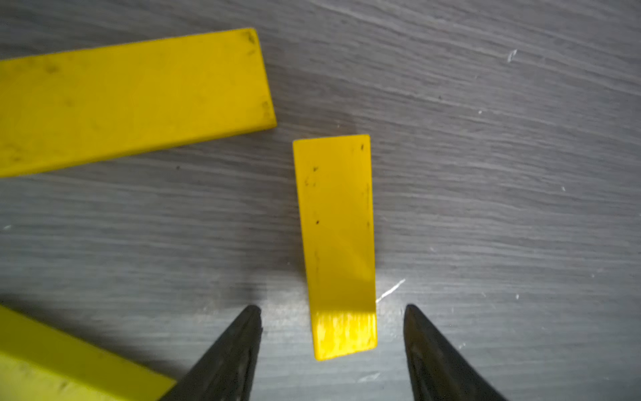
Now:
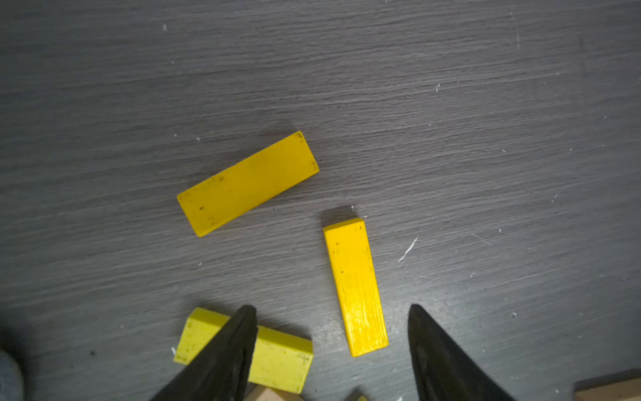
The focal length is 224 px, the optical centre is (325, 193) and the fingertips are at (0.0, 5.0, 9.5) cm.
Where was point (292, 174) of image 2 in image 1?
[217, 113]
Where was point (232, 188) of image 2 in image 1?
[74, 99]
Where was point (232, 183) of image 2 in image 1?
[77, 87]
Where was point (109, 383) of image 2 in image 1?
out of view
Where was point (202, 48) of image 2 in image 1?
out of view
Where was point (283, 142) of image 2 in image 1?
[213, 39]
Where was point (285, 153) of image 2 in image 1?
[212, 64]
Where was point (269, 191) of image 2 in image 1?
[162, 133]
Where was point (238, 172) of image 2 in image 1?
[96, 69]
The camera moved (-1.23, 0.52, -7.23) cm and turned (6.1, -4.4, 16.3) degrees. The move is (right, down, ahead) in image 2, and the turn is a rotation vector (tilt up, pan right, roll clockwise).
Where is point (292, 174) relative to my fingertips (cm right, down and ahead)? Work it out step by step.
Same point in image 1: (217, 113)
Lens distortion: small
Without the rotation = (217, 113) rotated by (-6.1, 4.4, -16.3) degrees = (226, 170)
Shift in x = 226 − 292 = -66 px
Pixels from centre = 226 − 325 = -99 px
Depth = (focal length × move right − pixels from centre × move ahead) ÷ shift = (224 × (-1.23) − (-99) × (-7.23)) ÷ (-66) = (-275.52 − 715.77) ÷ (-66) = -991.29 ÷ (-66) = 15.0 cm
Right of the camera = (x − centre x) × depth ÷ focal length = (292 − 325) × 15.0 ÷ 224 = -2.2 cm
Down from the camera = (y − centre y) × depth ÷ focal length = (174 − 193) × 15.0 ÷ 224 = -1.3 cm
Offset = (right, down, depth) − fingertips = (-2.2, -1.3, 15.0) − (0.0, 5.0, 9.5) = (-2.2, -6.3, 5.5) cm
Between the fingers? no
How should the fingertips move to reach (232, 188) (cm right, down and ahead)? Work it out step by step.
Same point in image 1: (74, 99)
Lens distortion: small
Without the rotation = (74, 99) rotated by (-6.1, 4.4, -16.3) degrees = (103, 195)
Shift in x = 103 − 232 = -129 px
Pixels from centre = 103 − 325 = -222 px
Depth = (focal length × move right − pixels from centre × move ahead) ÷ shift = (224 × (-1.23) − (-222) × (-7.23)) ÷ (-129) = (-275.52 − 1605.06) ÷ (-129) = -1880.58 ÷ (-129) = 14.6 cm
Right of the camera = (x − centre x) × depth ÷ focal length = (232 − 325) × 14.6 ÷ 224 = -6.1 cm
Down from the camera = (y − centre y) × depth ÷ focal length = (188 − 193) × 14.6 ÷ 224 = -0.3 cm
Offset = (right, down, depth) − fingertips = (-6.1, -0.3, 14.6) − (0.0, 5.0, 9.5) = (-6.1, -5.3, 5.1) cm
Between the fingers? no
